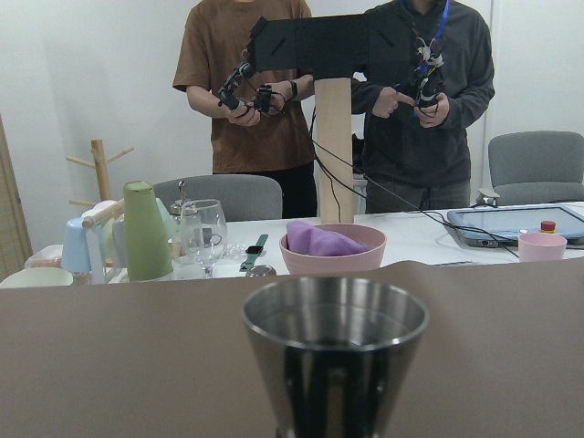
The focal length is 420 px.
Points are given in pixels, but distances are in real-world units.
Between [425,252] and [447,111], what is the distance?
1.938 ft

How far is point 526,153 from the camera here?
205.3 cm

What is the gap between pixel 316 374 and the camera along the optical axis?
0.184 meters

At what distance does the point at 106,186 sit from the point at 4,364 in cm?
62.2

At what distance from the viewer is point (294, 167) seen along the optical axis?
1.579 m

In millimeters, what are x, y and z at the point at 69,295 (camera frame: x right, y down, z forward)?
(-313, 104, 595)

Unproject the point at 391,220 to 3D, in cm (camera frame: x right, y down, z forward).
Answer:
(28.3, -0.3, 122.0)

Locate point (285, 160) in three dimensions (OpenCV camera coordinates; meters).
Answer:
(-0.027, -0.225, 1.553)

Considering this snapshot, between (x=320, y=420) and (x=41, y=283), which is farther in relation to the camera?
(x=41, y=283)

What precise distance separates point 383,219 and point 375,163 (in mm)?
390

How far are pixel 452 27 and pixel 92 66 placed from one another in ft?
6.197

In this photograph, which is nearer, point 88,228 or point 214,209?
point 214,209

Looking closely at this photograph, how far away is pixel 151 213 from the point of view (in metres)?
0.665

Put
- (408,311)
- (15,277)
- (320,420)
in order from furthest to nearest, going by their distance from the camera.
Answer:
(15,277) > (408,311) > (320,420)

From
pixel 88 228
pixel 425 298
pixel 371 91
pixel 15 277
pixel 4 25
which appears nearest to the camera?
pixel 425 298

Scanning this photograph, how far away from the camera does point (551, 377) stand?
14.24 inches

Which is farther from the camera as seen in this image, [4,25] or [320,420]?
[4,25]

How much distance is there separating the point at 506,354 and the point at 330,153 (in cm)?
78.0

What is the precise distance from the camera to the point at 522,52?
90.96 inches

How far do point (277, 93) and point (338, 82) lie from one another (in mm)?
369

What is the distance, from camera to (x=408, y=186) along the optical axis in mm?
1524

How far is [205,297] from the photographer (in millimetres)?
556

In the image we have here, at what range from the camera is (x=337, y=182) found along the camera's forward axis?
117.7 centimetres
